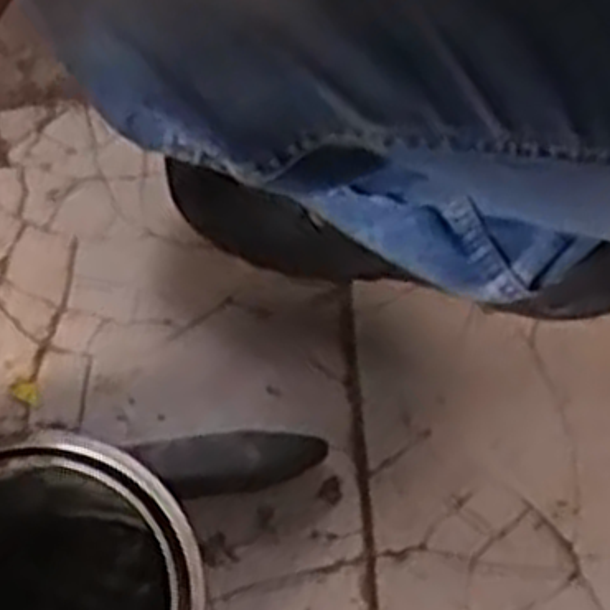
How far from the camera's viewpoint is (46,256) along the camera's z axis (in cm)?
77.9

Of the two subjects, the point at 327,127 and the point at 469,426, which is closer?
the point at 327,127

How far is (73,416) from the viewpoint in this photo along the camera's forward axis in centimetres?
72.5

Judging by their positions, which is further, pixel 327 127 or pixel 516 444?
pixel 516 444

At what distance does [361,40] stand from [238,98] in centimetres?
4.3

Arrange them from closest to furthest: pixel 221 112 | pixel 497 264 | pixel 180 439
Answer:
1. pixel 221 112
2. pixel 497 264
3. pixel 180 439

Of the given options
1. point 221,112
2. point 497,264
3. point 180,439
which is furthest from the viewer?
point 180,439

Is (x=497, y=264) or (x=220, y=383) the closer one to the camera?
(x=497, y=264)

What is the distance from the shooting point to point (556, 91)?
446mm

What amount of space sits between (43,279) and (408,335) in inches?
8.71

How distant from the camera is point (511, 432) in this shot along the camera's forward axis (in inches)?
28.05

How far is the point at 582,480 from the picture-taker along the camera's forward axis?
2.307ft

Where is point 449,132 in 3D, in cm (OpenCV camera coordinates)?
(4.8, -5.7, 44.0)

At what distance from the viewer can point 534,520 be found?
69.5 cm

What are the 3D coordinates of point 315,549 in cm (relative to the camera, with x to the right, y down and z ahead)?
(0.6, 13.2, 68.7)

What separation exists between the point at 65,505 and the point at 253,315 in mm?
161

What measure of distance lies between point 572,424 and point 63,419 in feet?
0.935

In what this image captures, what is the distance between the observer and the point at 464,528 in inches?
27.30

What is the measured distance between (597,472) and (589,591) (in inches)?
2.57

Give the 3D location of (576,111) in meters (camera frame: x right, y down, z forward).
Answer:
(0.092, -0.066, 0.450)

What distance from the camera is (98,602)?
0.654 metres

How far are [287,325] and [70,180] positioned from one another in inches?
6.63

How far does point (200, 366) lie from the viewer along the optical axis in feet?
2.405
